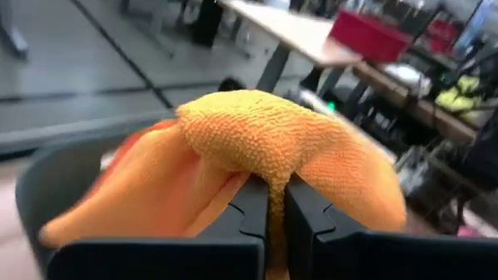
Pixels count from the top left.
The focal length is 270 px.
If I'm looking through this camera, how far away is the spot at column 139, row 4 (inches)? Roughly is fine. 141 inches.
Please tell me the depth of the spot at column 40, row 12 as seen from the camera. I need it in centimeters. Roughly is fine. 241 centimeters.
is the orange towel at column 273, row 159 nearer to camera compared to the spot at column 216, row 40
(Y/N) Y.
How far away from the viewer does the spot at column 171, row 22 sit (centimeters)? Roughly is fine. 360 centimeters.
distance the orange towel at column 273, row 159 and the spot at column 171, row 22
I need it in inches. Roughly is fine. 157 inches.
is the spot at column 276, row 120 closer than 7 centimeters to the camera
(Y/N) N.
